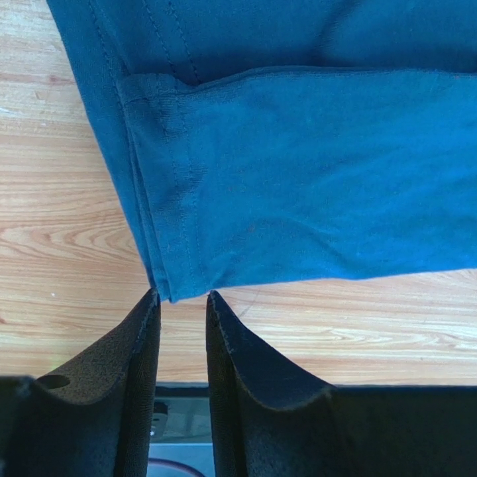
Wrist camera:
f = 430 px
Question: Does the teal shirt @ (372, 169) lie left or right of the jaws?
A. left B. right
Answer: B.

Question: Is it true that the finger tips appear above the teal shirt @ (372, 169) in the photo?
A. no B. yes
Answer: A.

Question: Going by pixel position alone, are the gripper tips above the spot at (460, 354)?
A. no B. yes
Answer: B.

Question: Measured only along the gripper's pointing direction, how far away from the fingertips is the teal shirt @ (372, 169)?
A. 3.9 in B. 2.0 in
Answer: B.

